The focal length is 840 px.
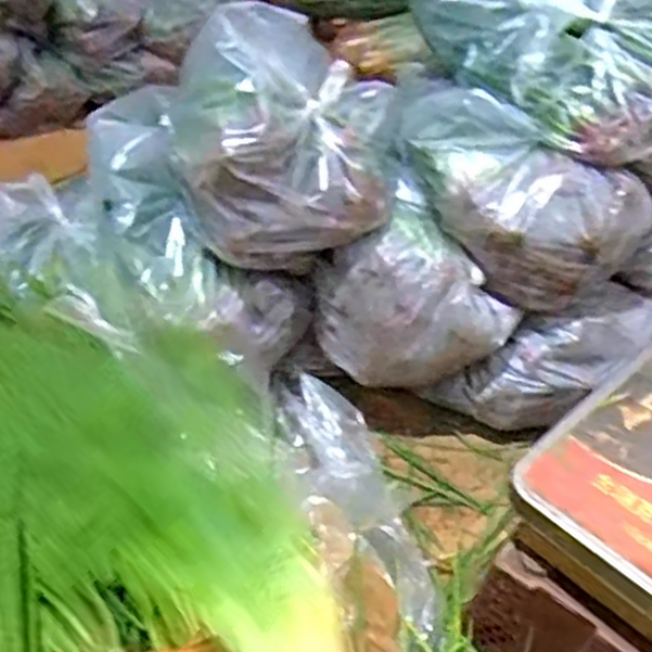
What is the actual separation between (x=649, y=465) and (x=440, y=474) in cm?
31.8

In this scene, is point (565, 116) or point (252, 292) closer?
point (565, 116)

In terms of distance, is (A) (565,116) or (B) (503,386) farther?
(B) (503,386)

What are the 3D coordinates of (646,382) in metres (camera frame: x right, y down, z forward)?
(0.320, 0.056, 0.821)

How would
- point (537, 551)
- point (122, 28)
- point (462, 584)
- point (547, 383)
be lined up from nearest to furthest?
point (537, 551) < point (462, 584) < point (547, 383) < point (122, 28)

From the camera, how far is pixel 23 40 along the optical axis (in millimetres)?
1607

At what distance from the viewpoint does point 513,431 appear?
1.045 metres

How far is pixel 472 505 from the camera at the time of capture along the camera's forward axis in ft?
3.279

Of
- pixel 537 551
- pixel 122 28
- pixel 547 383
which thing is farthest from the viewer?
pixel 122 28

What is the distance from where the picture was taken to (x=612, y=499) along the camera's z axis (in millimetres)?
727

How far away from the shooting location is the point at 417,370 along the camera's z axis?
100.8 centimetres

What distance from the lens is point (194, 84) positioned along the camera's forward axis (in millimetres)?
965

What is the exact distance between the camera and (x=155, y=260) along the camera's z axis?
1.015m

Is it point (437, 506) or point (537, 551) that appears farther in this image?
point (437, 506)

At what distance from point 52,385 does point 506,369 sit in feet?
1.761

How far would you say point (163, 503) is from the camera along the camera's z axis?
0.386 meters

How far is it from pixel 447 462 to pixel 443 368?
0.123 meters

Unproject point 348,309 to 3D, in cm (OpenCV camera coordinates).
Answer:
(2.7, -1.9, 97.2)

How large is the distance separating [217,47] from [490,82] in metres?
0.303

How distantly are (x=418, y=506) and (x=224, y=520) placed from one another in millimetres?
631

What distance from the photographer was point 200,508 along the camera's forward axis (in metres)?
0.388

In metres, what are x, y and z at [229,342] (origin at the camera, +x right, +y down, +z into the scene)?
(-0.112, 0.019, 0.978)

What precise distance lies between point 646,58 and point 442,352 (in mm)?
399
